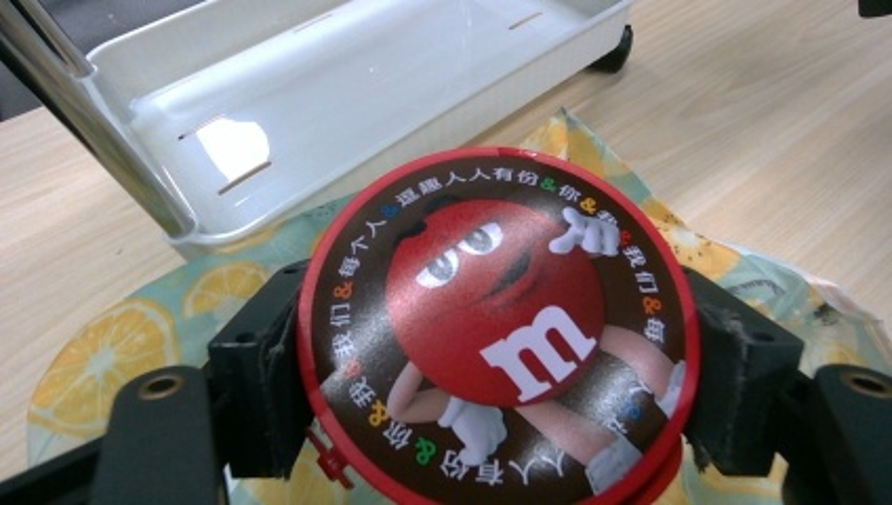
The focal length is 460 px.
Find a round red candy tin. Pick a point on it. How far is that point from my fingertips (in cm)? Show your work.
Where the fingertips would meet: pixel (484, 282), depth ≈ 11.4 cm
Round red candy tin: pixel (499, 341), depth ≈ 7.4 cm
Ahead = object depth - fingertip depth = 7.4 - 11.4 = -4.0 cm
Right of the fingertips ≈ -0.1 cm
Down from the fingertips ≈ 0.7 cm
Total distance = √(ahead² + right² + down²) = √((-4.0)² + (-0.1)² + 0.7²) = 4.1 cm
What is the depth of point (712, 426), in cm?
7.3
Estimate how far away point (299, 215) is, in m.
0.206
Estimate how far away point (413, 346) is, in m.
0.073
